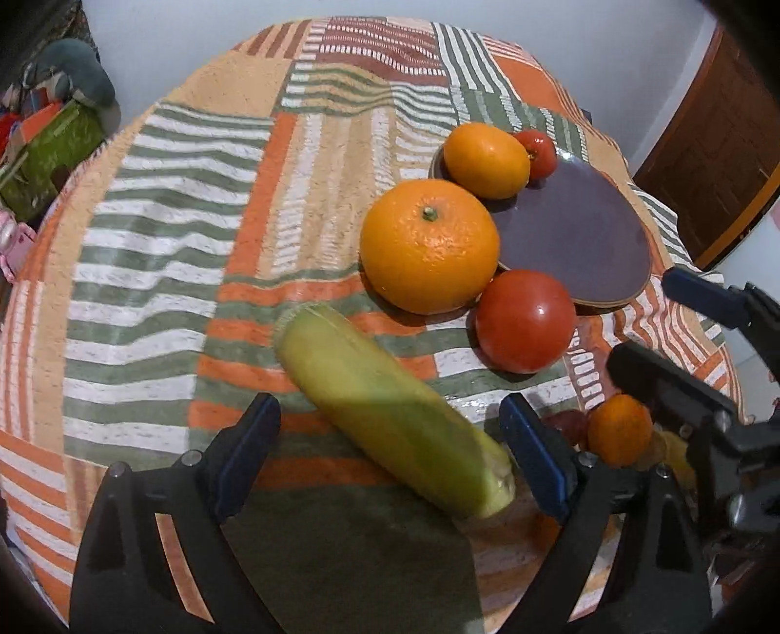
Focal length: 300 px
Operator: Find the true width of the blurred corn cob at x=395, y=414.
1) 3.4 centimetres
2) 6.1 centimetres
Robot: 1)
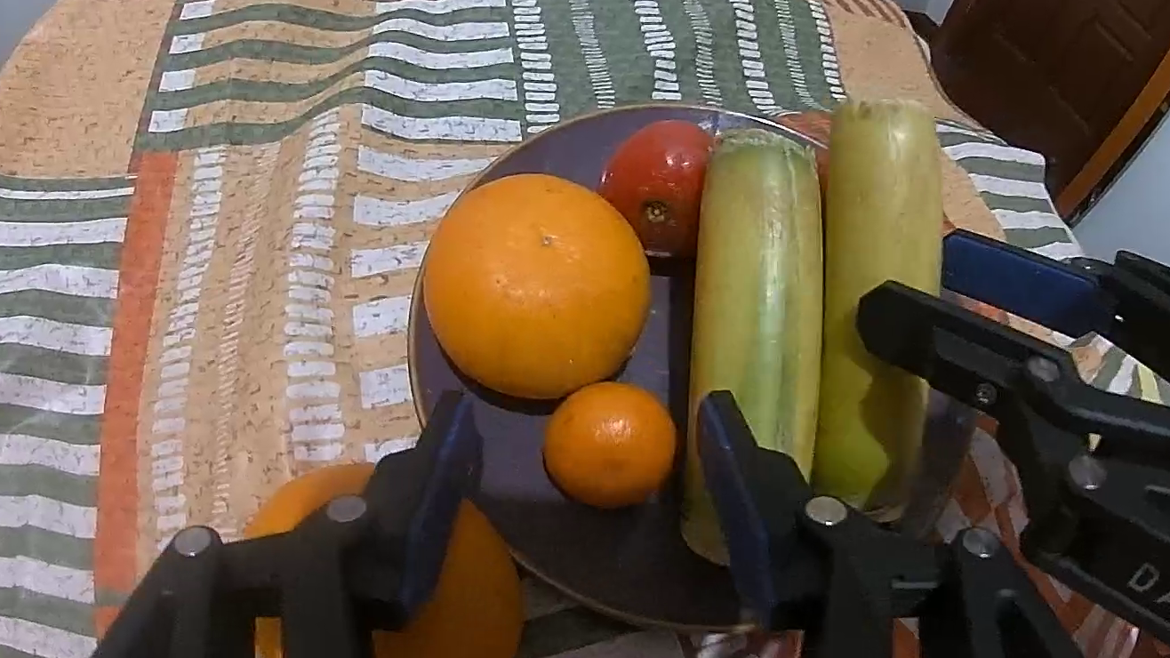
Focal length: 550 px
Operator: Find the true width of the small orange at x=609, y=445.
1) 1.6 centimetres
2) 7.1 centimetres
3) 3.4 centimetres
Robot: 3)
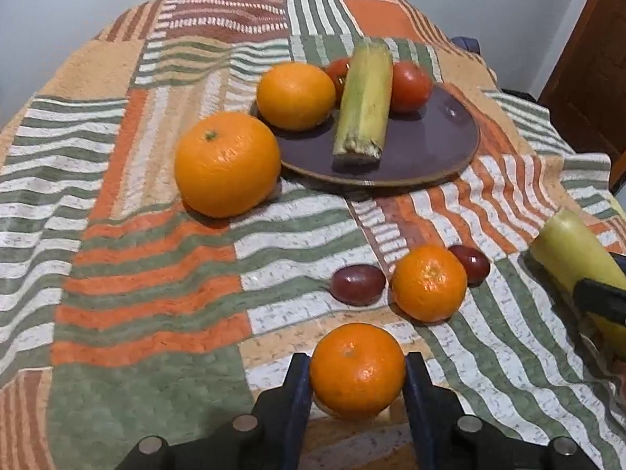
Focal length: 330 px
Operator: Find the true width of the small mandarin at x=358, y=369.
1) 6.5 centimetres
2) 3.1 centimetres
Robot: 2)
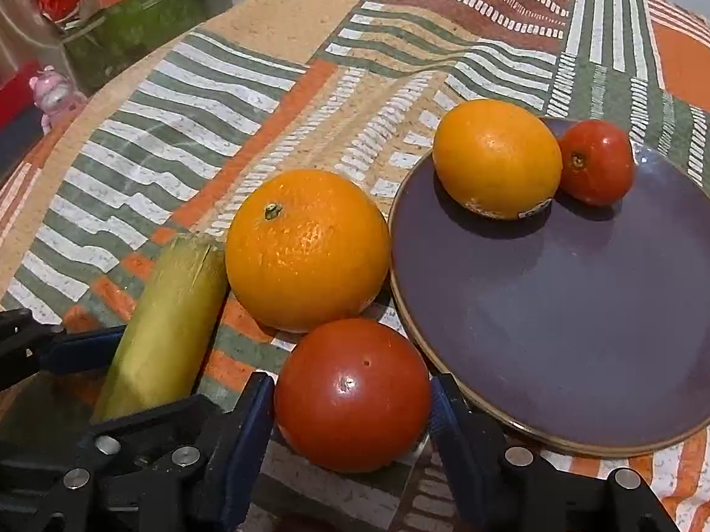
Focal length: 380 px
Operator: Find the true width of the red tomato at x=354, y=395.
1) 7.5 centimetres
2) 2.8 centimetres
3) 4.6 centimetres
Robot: 3)
